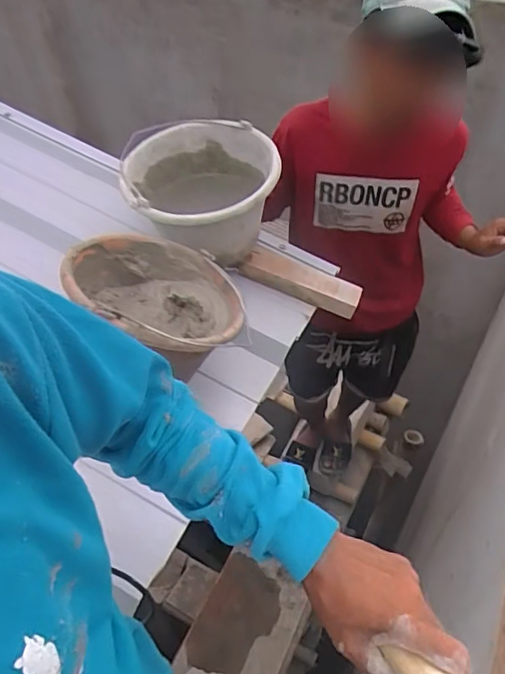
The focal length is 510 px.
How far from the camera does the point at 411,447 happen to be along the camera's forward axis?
87.94 inches

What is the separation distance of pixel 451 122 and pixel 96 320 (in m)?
0.96

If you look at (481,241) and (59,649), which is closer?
(59,649)

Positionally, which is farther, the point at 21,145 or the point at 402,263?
the point at 402,263

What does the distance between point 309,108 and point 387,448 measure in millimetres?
1679

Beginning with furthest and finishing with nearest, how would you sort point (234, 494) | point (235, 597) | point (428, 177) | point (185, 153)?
point (235, 597)
point (428, 177)
point (185, 153)
point (234, 494)

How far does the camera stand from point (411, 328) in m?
1.35

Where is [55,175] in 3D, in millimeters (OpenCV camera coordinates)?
(-383, -314, 997)

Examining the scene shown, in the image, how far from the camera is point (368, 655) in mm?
391

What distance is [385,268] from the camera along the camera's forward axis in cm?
123.1

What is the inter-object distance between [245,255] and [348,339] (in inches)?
22.15

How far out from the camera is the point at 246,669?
5.438 ft

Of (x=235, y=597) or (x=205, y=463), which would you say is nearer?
(x=205, y=463)

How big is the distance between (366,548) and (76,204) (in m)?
0.81

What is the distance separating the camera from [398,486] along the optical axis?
211.0cm

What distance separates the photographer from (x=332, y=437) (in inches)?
72.05

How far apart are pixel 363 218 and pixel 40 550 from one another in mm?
1013

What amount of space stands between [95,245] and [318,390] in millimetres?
954

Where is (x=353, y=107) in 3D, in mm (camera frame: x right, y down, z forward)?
(212, -479, 1069)

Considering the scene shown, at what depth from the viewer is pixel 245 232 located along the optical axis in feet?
2.78

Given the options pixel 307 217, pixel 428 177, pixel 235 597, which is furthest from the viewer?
pixel 235 597

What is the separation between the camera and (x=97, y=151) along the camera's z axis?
1.04 m

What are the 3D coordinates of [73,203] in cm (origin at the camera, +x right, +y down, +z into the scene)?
(-33.9, -25.3, 96.7)
